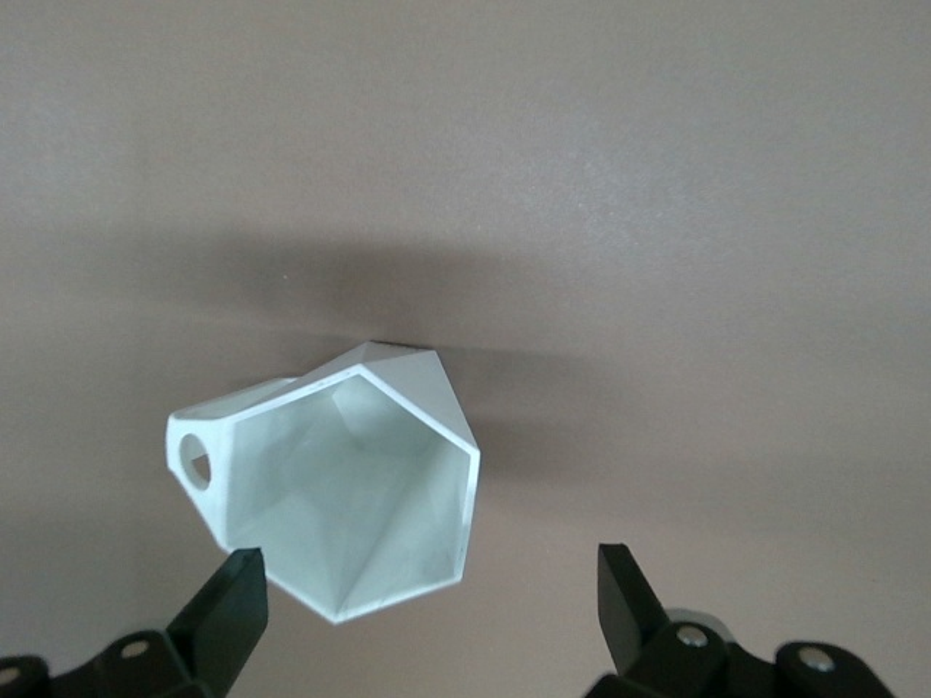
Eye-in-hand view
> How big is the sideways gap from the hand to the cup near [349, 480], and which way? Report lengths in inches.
About 1.6 inches left.
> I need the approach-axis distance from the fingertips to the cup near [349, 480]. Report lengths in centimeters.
Around 7.9 centimeters forward.
